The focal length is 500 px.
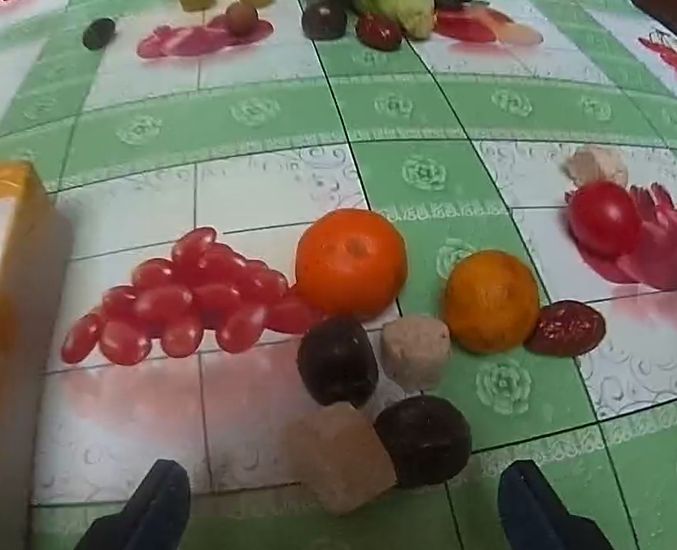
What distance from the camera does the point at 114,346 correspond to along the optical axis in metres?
0.15

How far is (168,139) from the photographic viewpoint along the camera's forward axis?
0.22 meters

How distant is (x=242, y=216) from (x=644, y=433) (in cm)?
16.7

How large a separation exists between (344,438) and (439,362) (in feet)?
0.14

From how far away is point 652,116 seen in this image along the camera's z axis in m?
0.26

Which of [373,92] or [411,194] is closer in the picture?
[411,194]

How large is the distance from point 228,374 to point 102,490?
0.176ft

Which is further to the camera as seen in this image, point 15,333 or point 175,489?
point 15,333

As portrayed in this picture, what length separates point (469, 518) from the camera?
0.413ft

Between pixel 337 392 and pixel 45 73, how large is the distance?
11.36 inches

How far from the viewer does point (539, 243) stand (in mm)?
188

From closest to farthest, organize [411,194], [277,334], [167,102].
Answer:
[277,334] < [411,194] < [167,102]

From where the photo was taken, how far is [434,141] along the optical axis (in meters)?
0.22

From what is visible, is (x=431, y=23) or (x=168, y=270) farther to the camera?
(x=431, y=23)

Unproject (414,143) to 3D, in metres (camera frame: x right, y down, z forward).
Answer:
(0.034, -0.060, 0.219)

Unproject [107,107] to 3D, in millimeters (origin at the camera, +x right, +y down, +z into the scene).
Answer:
(-123, -92, 238)

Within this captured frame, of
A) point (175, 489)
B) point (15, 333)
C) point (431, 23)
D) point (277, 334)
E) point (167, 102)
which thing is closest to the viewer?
point (175, 489)

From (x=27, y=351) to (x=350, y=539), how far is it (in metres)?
0.11

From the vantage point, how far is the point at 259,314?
0.16 m

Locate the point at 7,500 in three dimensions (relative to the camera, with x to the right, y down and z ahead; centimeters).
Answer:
(-9.2, 5.9, 10.5)

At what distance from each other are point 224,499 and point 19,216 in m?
0.11

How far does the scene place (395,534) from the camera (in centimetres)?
12.3

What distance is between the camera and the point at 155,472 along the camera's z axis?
0.10 meters
